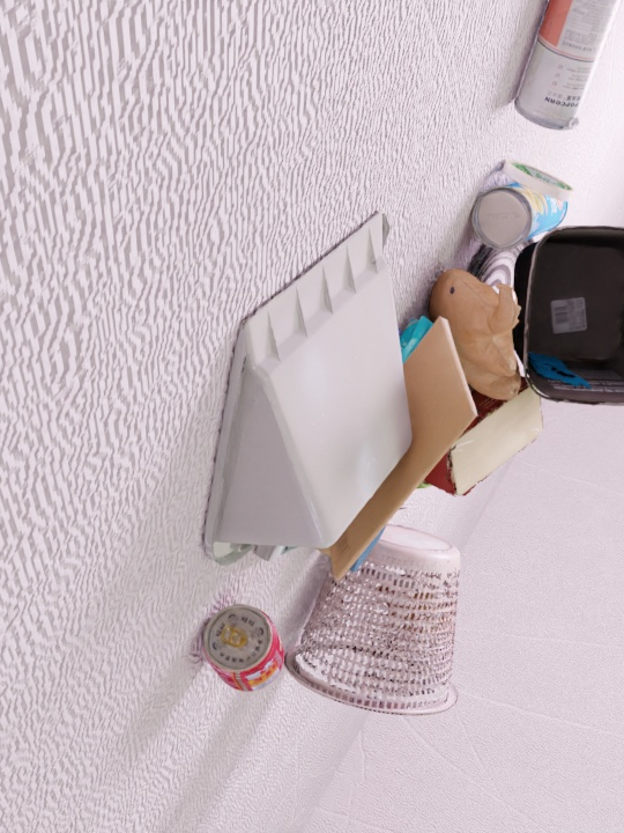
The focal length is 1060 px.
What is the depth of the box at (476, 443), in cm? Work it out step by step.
Edges: (523, 389), (466, 493)
Physical size ≈ 14.2 cm
Size in pixels = √((523 − 466)² + (493 − 389)²) = 119 px
Depth = focal length × physical size ÷ size in pixels = 1060 × 14.2 ÷ 119 = 126.5 cm
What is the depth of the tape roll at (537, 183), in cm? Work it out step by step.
Edges: (501, 167), (572, 193)
Physical size ≈ 8.5 cm
Size in pixels = √((572 − 501)² + (193 − 167)²) = 76 px
Depth = focal length × physical size ÷ size in pixels = 1060 × 8.5 ÷ 76 = 118.6 cm
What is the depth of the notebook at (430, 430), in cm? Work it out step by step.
Edges: (447, 320), (339, 578)
Physical size ≈ 25.2 cm
Size in pixels = √((447 − 339)² + (578 − 320)²) = 280 px
Depth = focal length × physical size ÷ size in pixels = 1060 × 25.2 ÷ 280 = 95.4 cm
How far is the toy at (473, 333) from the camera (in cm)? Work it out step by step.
Edges: (471, 273), (472, 390)
Physical size ≈ 12.5 cm
Size in pixels = √((472 − 471)² + (390 − 273)²) = 117 px
Depth = focal length × physical size ÷ size in pixels = 1060 × 12.5 ÷ 117 = 113.2 cm
